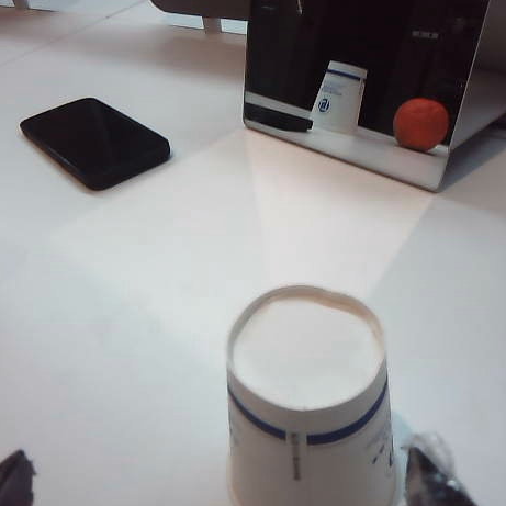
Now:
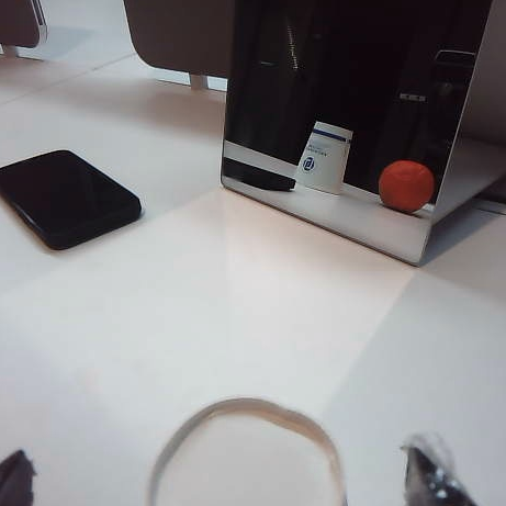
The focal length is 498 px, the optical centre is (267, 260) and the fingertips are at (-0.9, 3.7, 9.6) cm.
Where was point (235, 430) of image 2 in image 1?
[290, 311]
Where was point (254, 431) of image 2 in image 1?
[307, 310]
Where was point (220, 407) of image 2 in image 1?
[276, 294]
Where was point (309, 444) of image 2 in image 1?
[354, 320]
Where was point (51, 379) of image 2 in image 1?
[108, 301]
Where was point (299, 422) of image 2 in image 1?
[344, 302]
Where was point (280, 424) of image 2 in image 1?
[328, 305]
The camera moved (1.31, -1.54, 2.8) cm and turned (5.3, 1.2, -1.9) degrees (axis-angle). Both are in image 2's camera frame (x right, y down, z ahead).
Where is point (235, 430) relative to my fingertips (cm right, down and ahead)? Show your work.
Match in image 1: (290, 311)
Lens distortion: small
With the camera's turn undone = (290, 311) rotated by (-5.3, -1.2, 1.9) degrees = (277, 359)
Parallax in y = 359 - 430 = -71 px
Pixels from centre = 359 - 260 = 99 px
Depth = (focal length · move down - pixels from centre · move ahead) / parallax = (498 · (-1.54) - 99 · 2.8) / (-71) = (-766.92 - 277.2) / (-71) = -1044.12 / (-71) = 14.7 cm
Right of the camera = (x - centre x) · depth / focal length = (235 - 267) · 14.7 / 498 = -0.9 cm
Down from the camera = (y - centre y) · depth / focal length = (430 - 260) · 14.7 / 498 = 5.0 cm
From the fingertips = (right, down, depth) - fingertips = (-0.9, 5.0, 14.7) - (-0.9, 3.7, 9.6) = (0.0, 1.3, 5.1) cm
Would closing now pinch that exact spot? no
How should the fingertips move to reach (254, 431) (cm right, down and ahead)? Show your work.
Match in image 1: (307, 310)
Lens distortion: small
With the camera's turn undone = (307, 310) rotated by (-5.3, -1.2, 1.9) degrees = (295, 358)
Parallax in y = 358 - 431 = -73 px
Pixels from centre = 358 - 260 = 98 px
Depth = (focal length · move down - pixels from centre · move ahead) / parallax = (498 · (-1.54) - 98 · 2.8) / (-73) = (-766.92 - 274.4) / (-73) = -1041.32 / (-73) = 14.3 cm
Right of the camera = (x - centre x) · depth / focal length = (254 - 267) · 14.3 / 498 = -0.4 cm
Down from the camera = (y - centre y) · depth / focal length = (431 - 260) · 14.3 / 498 = 4.9 cm
From the fingertips = (right, down, depth) - fingertips = (-0.4, 4.9, 14.3) - (-0.9, 3.7, 9.6) = (0.5, 1.2, 4.7) cm
Would closing now pinch that exact spot? no
